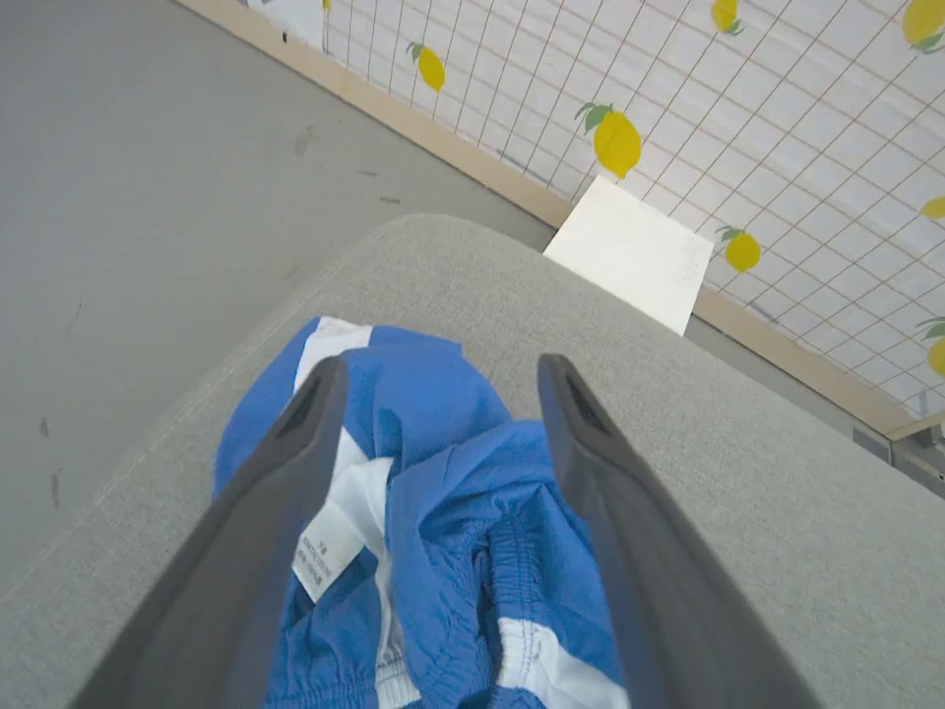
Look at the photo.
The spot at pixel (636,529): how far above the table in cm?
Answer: about 19.4 cm
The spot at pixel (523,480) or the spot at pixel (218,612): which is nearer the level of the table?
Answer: the spot at pixel (523,480)
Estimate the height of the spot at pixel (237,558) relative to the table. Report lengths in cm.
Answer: about 18.7 cm
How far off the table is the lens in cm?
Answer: about 26.0 cm
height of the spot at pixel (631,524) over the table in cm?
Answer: about 19.3 cm
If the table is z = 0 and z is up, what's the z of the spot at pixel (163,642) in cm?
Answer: about 19.4 cm
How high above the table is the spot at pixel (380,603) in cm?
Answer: about 4.9 cm
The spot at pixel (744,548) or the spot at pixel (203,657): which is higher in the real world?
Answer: the spot at pixel (203,657)
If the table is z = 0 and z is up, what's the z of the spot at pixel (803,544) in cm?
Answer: about 0.0 cm
